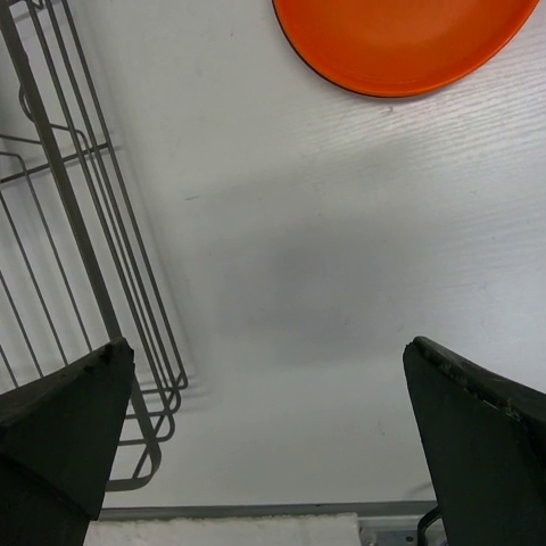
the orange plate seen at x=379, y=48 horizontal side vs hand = right
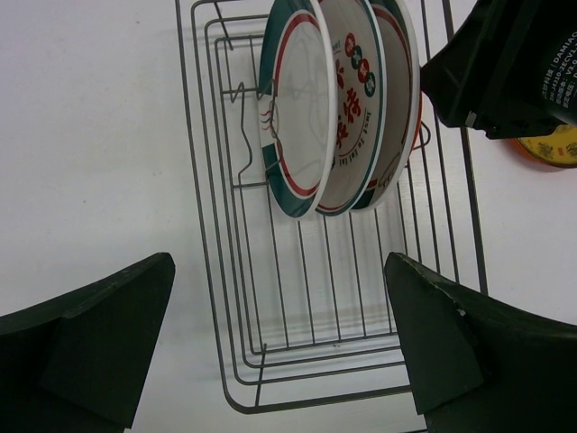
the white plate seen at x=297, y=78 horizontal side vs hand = right
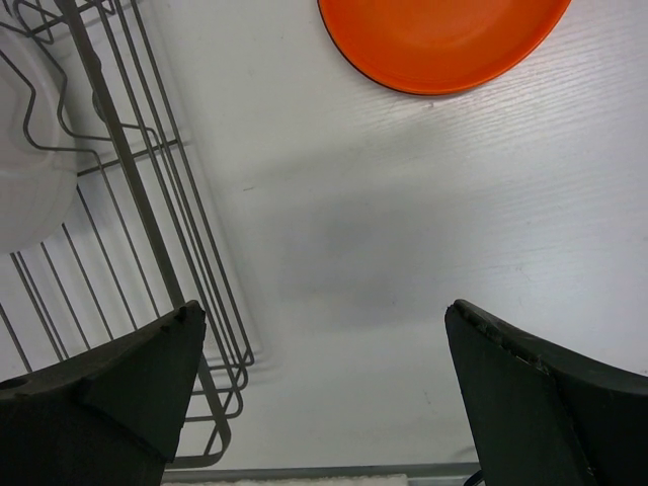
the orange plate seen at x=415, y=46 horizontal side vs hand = right
